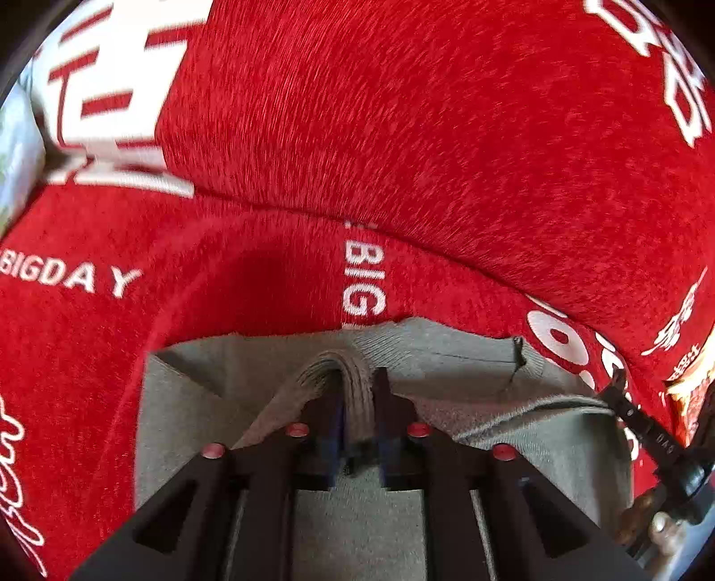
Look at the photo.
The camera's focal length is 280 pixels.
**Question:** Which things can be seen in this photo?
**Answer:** A grey cloth, red fabric with white printing, a black gripper, and part of a hand with a black tool.

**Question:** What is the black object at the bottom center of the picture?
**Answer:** A robotic or hand-held gripper

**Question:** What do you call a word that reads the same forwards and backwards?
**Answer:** A palindrome

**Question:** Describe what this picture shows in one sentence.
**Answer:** A black gripper with red-tipped parts reaches over a rumpled grey cloth lying on red fabric printed with white lettering, while a hand holds a black tool at the right.

**Question:** The surface at [208, 332] from the red blanket @ [402, 134], distance, in inches? Number only.
**Answer:** 7.1

**Question:** Would you say the red blanket @ [402, 134] is behind the surface at [235, 437], depth-wise, from the camera's view?
**Answer:** yes

